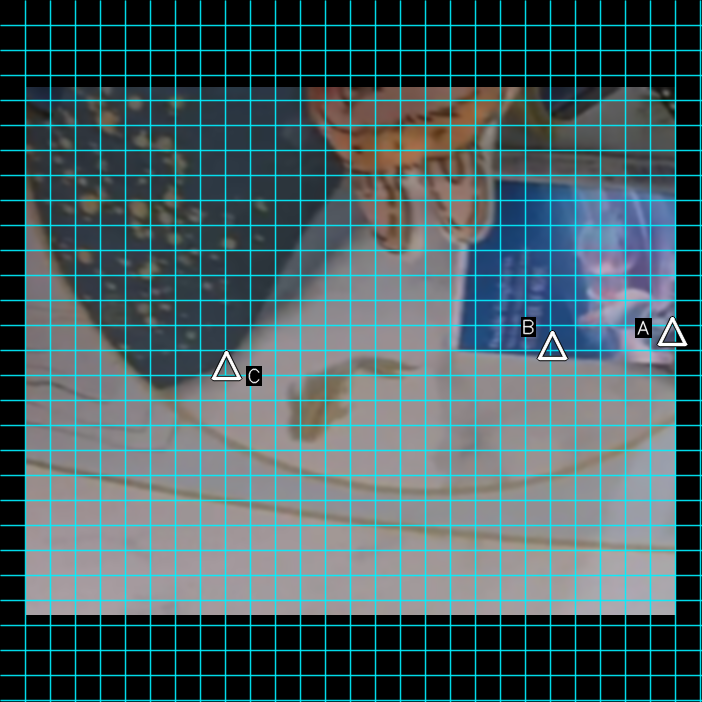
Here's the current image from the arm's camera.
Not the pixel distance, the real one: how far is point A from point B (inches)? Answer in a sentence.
The straight-line distance between point A and point B is 1.3 inches.
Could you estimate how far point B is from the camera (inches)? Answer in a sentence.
The depth of point B is 7.6 inches.
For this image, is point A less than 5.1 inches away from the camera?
Nope
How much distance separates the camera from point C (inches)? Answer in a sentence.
Point C sits 9.7 inches from the camera.
